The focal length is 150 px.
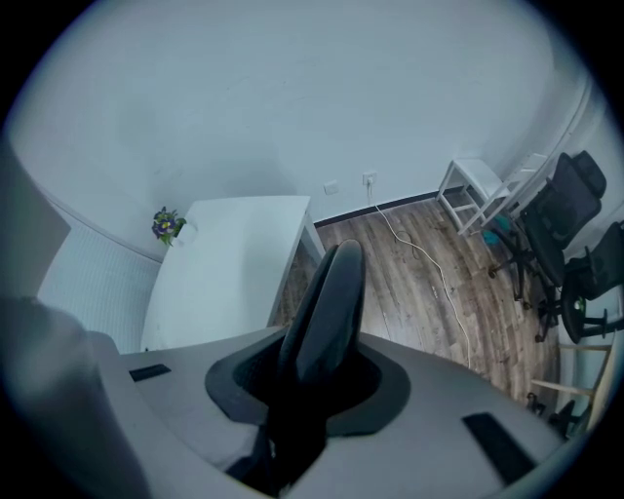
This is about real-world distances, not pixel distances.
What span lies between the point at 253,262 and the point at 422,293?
1067 mm

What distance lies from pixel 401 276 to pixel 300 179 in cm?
92.1

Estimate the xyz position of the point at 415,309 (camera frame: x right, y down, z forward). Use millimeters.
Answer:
(691, 370, 833)

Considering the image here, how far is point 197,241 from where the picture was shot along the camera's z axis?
1.457 feet

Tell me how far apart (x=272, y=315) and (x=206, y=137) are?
0.770m

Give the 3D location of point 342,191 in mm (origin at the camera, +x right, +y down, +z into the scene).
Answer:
(201, -423, 928)

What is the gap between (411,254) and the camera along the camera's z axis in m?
0.971

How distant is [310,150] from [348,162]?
9.11 inches

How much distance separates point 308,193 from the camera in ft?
2.946

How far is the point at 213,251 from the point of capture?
0.398m

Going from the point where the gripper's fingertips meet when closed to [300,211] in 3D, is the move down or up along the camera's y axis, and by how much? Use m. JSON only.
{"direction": "up", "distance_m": 0.162}

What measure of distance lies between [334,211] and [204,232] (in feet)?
2.945

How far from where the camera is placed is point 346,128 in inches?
21.93

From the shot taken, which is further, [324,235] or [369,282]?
[324,235]

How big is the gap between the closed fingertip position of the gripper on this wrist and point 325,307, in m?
0.039

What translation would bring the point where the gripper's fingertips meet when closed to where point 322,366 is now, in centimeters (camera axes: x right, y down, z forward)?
(1.2, 0.4, -4.3)

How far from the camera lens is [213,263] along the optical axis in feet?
1.242

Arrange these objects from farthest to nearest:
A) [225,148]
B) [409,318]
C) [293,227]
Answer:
[409,318] → [225,148] → [293,227]

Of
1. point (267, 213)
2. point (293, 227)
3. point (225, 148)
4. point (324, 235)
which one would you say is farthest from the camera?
point (324, 235)

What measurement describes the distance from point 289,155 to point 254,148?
16.9 centimetres

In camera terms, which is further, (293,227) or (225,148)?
(225,148)

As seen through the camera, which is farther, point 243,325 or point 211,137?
point 211,137

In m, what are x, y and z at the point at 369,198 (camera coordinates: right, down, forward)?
(0.423, -0.423, 1.023)

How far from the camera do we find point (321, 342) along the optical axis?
68mm

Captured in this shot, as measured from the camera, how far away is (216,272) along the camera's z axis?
36.1 centimetres

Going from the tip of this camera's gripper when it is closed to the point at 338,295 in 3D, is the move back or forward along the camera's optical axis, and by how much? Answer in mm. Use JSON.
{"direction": "back", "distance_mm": 25}

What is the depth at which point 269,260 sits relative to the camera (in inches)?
13.11
